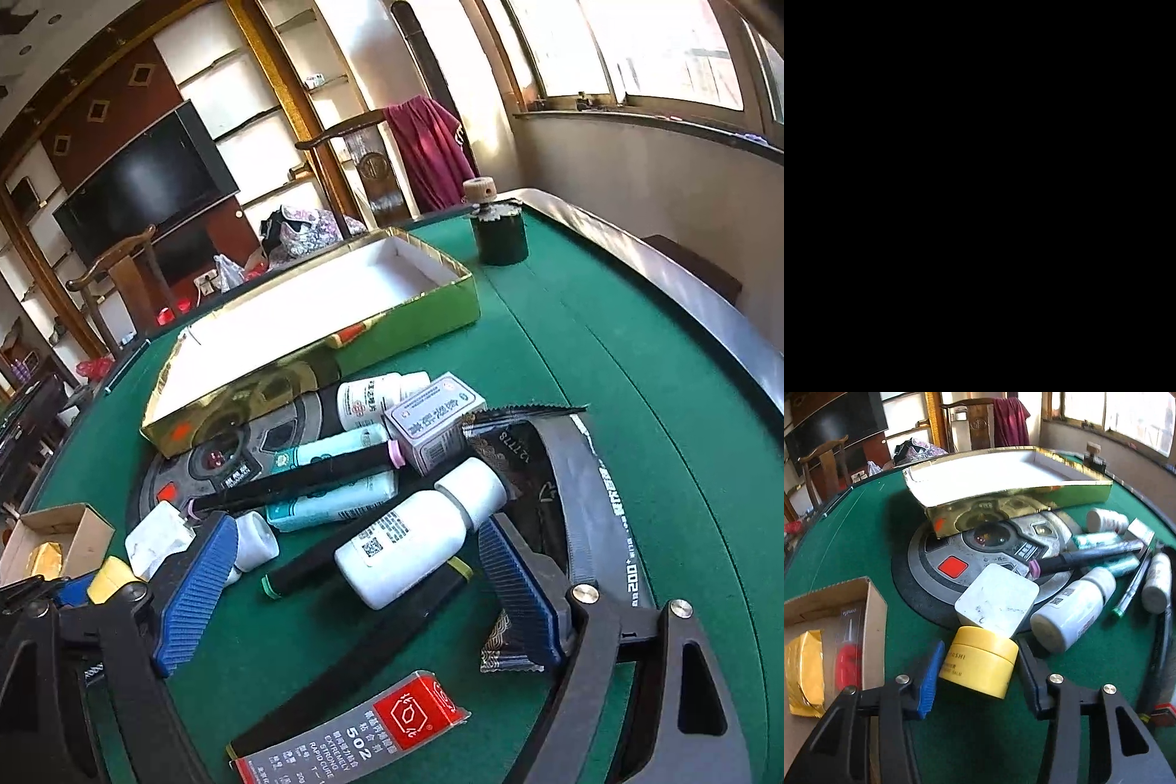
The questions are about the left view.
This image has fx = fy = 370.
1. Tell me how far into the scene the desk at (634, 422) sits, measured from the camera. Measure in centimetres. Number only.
18.2
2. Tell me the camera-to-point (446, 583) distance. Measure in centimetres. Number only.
14.3
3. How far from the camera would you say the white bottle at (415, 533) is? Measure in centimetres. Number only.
14.5
